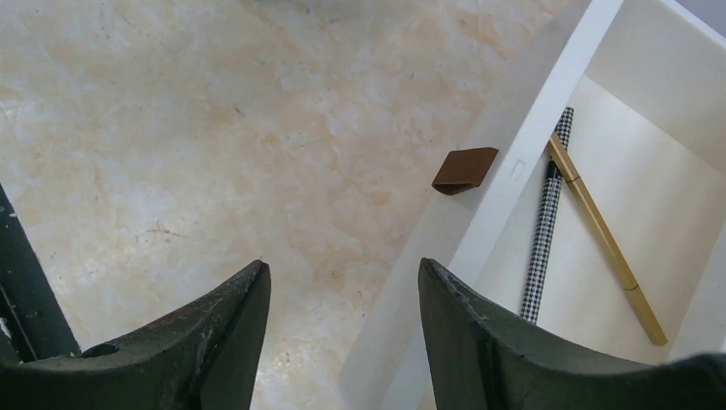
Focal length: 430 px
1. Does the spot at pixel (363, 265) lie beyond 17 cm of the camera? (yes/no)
Yes
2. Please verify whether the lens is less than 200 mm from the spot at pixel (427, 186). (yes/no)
No
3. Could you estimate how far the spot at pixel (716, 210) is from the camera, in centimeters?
Looks like 27.5 cm.
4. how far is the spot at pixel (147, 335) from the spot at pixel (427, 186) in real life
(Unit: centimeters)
I get 34.7 cm.
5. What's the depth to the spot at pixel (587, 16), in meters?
Depth: 0.196 m.
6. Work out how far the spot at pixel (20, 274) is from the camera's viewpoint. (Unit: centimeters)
Around 32.7 cm.
